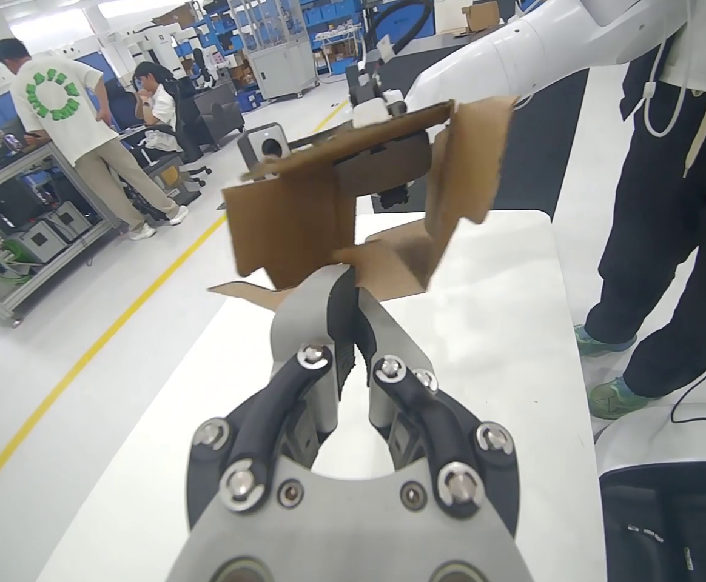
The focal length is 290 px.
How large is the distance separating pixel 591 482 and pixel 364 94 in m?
0.395

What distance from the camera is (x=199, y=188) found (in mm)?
2961

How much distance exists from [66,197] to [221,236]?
1691 mm

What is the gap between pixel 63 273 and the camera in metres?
2.355

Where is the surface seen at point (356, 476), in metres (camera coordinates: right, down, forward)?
(0.004, 0.209, 0.321)

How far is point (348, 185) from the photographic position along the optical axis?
0.620 feet

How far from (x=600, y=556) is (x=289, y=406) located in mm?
340

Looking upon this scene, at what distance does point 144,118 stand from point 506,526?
3.660 m

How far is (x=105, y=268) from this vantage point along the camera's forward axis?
2211 mm

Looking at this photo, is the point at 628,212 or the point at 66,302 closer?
the point at 628,212

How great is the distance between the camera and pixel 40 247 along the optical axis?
2076 millimetres

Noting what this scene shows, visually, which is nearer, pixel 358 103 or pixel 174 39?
pixel 358 103

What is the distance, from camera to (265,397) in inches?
3.11

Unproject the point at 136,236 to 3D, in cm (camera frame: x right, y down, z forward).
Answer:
(-185.0, -46.8, 239.5)

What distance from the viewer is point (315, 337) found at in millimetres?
96

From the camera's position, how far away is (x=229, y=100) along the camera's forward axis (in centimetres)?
397.6

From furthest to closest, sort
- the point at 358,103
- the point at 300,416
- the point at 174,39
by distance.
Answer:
the point at 174,39
the point at 358,103
the point at 300,416

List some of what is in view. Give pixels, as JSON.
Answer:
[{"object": "cluttered workstation", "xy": [15, 172]}]
